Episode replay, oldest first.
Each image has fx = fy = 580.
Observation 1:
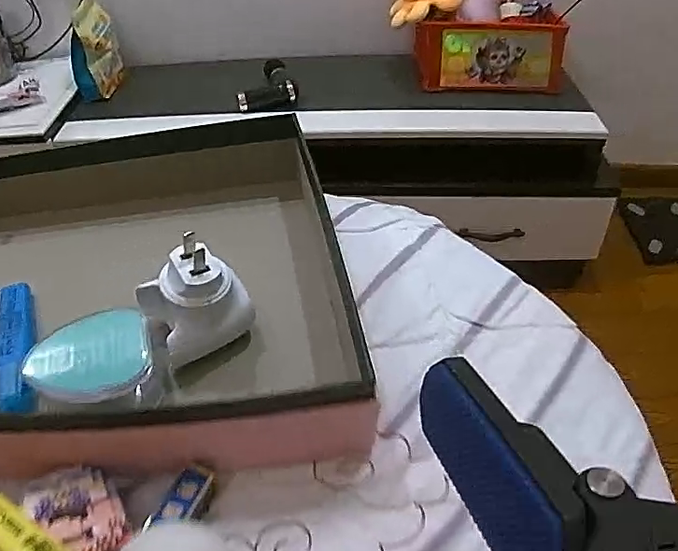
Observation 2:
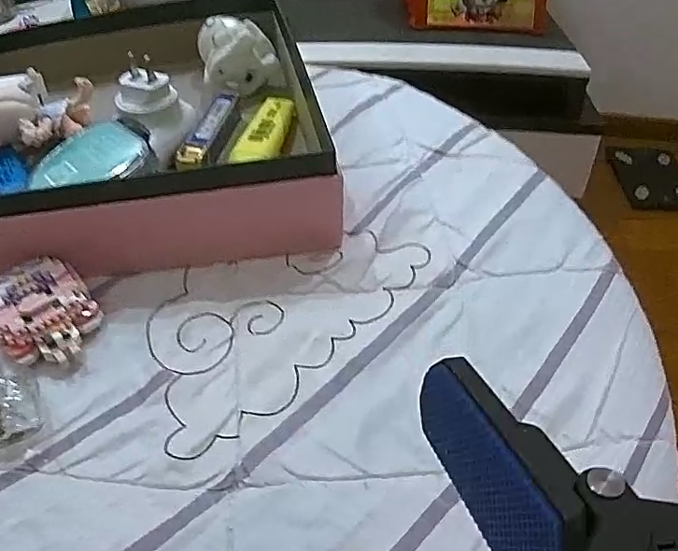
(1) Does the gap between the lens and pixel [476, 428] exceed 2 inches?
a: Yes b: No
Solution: a
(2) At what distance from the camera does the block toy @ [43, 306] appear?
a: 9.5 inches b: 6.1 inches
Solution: a
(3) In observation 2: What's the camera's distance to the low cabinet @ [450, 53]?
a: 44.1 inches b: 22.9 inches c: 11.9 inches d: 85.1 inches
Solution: a
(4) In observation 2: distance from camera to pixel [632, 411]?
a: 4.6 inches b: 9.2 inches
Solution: b
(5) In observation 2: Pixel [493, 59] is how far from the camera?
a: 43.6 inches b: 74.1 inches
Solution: a
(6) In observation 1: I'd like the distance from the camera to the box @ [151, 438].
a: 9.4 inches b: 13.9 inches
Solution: a
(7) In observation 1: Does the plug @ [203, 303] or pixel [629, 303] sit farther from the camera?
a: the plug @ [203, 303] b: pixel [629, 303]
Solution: b
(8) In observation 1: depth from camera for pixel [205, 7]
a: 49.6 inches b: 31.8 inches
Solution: a
